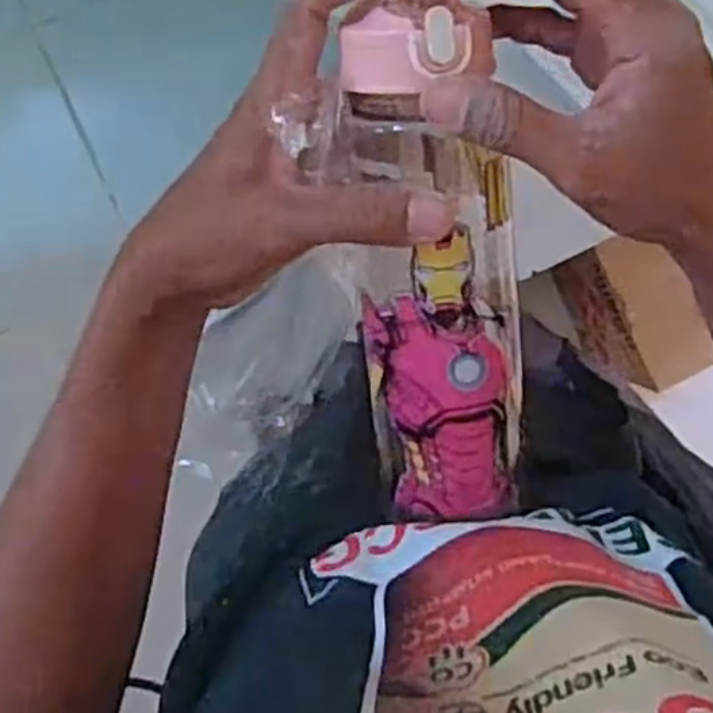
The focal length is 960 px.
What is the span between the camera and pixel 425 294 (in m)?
0.386

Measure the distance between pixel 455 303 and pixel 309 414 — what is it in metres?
0.215

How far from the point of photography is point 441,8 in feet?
1.096

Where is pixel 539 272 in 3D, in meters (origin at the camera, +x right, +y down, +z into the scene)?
(0.130, -0.060, 0.671)

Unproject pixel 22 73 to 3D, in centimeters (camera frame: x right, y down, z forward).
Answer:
(-51.6, -44.0, 147.0)

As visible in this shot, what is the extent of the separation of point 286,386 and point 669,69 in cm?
32.3

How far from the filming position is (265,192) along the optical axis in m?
0.364

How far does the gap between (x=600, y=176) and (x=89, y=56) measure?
129.7 cm

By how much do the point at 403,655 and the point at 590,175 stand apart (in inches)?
7.34

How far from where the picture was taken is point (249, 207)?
36.4 cm

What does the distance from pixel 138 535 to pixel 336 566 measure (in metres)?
0.084

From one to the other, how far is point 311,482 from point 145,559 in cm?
15.4

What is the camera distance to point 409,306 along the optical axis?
392 mm

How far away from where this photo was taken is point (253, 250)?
0.362 metres

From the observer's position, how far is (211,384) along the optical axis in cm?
57.2

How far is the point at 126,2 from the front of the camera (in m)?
1.424

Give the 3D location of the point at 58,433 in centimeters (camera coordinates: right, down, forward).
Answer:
(-11.7, 2.8, 39.6)

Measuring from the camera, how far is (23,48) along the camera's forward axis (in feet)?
4.740
